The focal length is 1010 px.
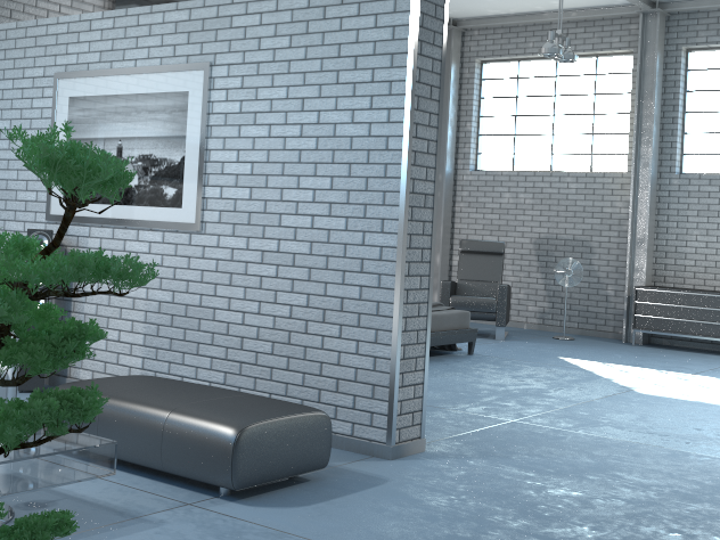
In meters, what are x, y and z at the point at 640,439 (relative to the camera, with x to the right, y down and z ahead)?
(1.69, 1.02, 6.10)

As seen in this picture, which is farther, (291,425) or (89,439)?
(291,425)

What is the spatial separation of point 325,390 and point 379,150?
1.32 metres

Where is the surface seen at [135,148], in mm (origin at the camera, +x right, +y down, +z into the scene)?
(-1419, -767, 6381)

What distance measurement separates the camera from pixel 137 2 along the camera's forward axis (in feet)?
30.1

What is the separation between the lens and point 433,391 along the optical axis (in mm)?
7494

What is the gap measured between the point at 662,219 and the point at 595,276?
1087 mm

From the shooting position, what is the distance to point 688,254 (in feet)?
38.1

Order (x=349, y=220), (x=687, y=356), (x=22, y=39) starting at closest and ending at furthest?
(x=349, y=220)
(x=22, y=39)
(x=687, y=356)

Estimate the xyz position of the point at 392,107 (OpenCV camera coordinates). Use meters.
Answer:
(0.17, -0.84, 5.21)

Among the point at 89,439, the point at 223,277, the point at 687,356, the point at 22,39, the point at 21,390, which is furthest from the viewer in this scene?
the point at 687,356

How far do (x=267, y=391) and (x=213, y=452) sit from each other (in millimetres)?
1439

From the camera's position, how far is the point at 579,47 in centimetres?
1241

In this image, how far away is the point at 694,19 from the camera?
1154cm

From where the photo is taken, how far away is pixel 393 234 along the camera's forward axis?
5.21 meters

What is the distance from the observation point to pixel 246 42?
19.1 feet

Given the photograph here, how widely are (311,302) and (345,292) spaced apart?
0.24 meters

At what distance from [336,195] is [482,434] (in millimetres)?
1705

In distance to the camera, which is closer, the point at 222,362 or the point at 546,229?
the point at 222,362

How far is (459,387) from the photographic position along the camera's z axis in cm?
772

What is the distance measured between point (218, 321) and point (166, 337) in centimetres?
45

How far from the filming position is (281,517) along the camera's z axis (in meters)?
4.12
